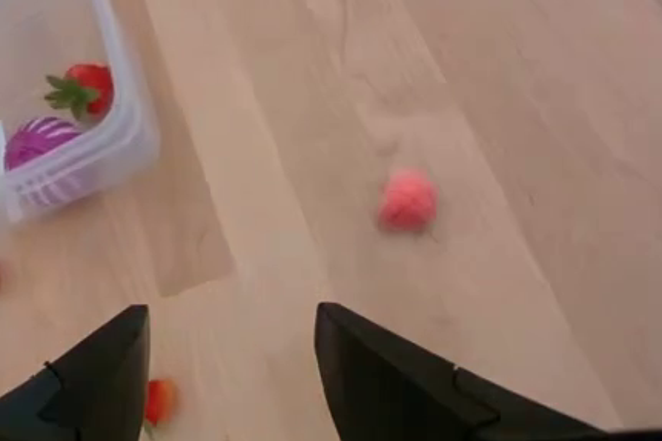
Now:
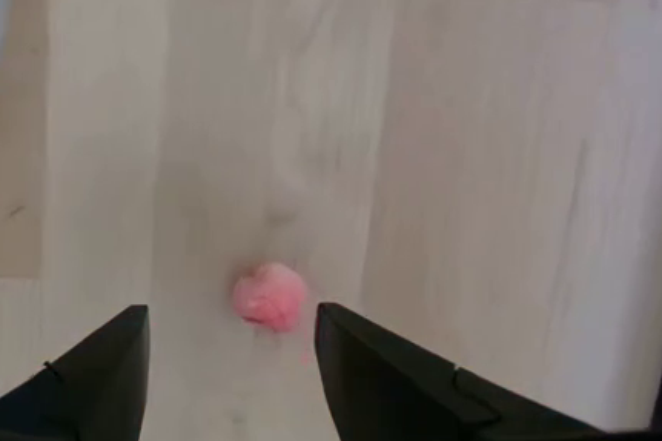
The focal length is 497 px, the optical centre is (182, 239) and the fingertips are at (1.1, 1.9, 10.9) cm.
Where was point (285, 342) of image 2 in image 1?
[444, 234]
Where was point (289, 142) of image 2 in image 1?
[366, 98]
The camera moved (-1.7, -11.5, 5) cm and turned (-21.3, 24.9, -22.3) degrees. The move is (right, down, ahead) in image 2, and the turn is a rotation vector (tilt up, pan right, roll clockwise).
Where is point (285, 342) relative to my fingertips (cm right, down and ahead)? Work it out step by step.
Match in image 1: (444, 234)
Lens distortion: small
Without the rotation = (444, 234) rotated by (21.3, -24.9, 22.3) degrees = (234, 109)
Parallax in y = 109 − 342 = -233 px
Pixels from centre = 109 − 239 = -130 px
Depth = (focal length × move down − pixels from centre × move ahead) ÷ parallax = (497 × (-11.5) − (-130) × 5) ÷ (-233) = (-5715.5 − (-650)) ÷ (-233) = -5065.5 ÷ (-233) = 21.7 cm
Right of the camera = (x − centre x) × depth ÷ focal length = (285 − 182) × 21.7 ÷ 497 = 4.5 cm
Down from the camera = (y − centre y) × depth ÷ focal length = (342 − 239) × 21.7 ÷ 497 = 4.5 cm
Offset = (right, down, depth) − fingertips = (4.5, 4.5, 21.7) − (1.1, 1.9, 10.9) = (3.4, 2.6, 10.8) cm
Is that point where the fingertips would close? no
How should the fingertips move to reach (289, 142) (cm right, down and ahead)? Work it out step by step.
Match in image 1: (366, 98)
Lens distortion: small
Without the rotation = (366, 98) rotated by (21.3, -24.9, 22.3) degrees = (236, -58)
Parallax in y = -58 − 142 = -200 px
Pixels from centre = -58 − 239 = -297 px
Depth = (focal length × move down − pixels from centre × move ahead) ÷ parallax = (497 × (-11.5) − (-297) × 5) ÷ (-200) = (-5715.5 − (-1485)) ÷ (-200) = -4230.5 ÷ (-200) = 21.2 cm
Right of the camera = (x − centre x) × depth ÷ focal length = (289 − 182) × 21.2 ÷ 497 = 4.6 cm
Down from the camera = (y − centre y) × depth ÷ focal length = (142 − 239) × 21.2 ÷ 497 = -4.1 cm
Offset = (right, down, depth) − fingertips = (4.6, -4.1, 21.2) − (1.1, 1.9, 10.9) = (3.5, -6.0, 10.3) cm
Is that point where the fingertips would close? no
